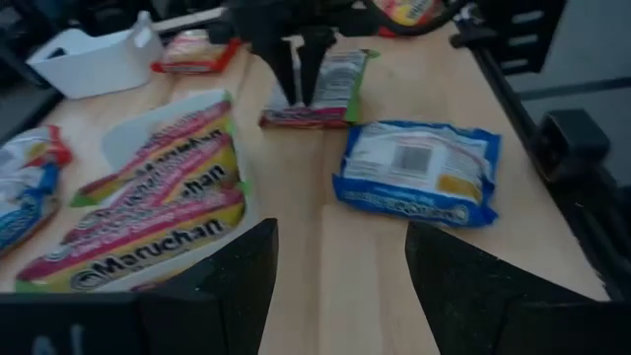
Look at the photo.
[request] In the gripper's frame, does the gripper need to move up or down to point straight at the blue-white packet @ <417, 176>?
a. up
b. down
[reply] b
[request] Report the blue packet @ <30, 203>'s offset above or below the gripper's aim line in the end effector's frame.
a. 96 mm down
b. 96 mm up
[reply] a
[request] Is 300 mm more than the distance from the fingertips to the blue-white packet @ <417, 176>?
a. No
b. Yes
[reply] b
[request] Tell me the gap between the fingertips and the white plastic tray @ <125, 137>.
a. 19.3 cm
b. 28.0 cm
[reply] b
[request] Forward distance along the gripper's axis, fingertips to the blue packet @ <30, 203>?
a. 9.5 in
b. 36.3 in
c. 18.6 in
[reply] a
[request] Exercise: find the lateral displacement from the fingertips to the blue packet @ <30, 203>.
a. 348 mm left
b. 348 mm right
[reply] a
